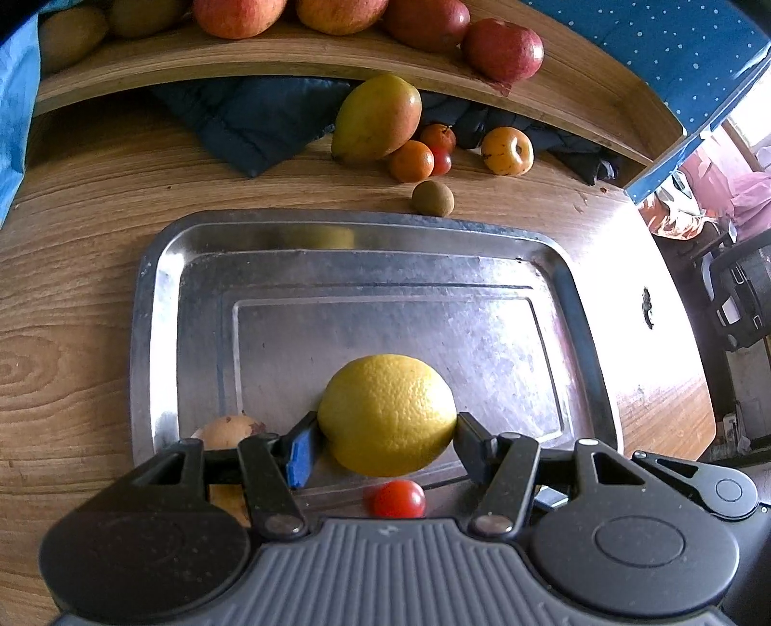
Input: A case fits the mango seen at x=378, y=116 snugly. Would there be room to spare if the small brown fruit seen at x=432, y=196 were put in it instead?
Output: yes
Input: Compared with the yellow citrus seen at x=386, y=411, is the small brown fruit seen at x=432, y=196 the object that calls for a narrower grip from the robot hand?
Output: yes
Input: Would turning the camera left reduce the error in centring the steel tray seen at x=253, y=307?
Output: yes
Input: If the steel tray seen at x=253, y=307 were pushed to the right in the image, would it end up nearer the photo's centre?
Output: yes
